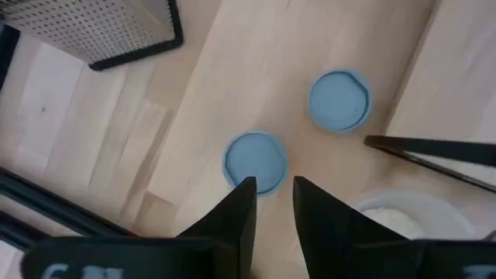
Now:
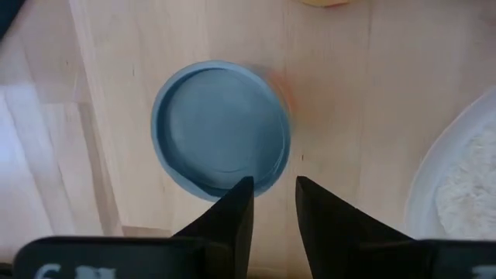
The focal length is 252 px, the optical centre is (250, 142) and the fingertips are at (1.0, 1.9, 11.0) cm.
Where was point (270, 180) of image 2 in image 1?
[270, 191]
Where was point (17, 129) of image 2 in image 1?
[116, 104]
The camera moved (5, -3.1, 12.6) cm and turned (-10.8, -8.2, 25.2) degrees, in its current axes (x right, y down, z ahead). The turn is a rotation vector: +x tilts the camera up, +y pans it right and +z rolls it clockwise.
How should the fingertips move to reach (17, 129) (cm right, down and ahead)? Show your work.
Match in image 1: (116, 104)
Lens distortion: small
Without the rotation = (116, 104) rotated by (10.8, 8.2, -25.2) degrees = (143, 111)
Shift in x = 143 − 17 = 126 px
Pixels from centre = 143 − 250 = -107 px
Depth = (focal length × move right − pixels from centre × move ahead) / shift = (252 × 5 − (-107) × 12.6) / 126 = (1260 − (-1348.2)) / 126 = 2608.2 / 126 = 20.7 cm
Right of the camera ≈ -19.4 cm
Down from the camera ≈ -1.0 cm
From the fingertips = (right, down, depth) − fingertips = (-19.4, -1.0, 20.7) − (1.0, 1.9, 11.0) = (-20.4, -2.9, 9.7) cm
Would the fingertips close on that exact spot? no
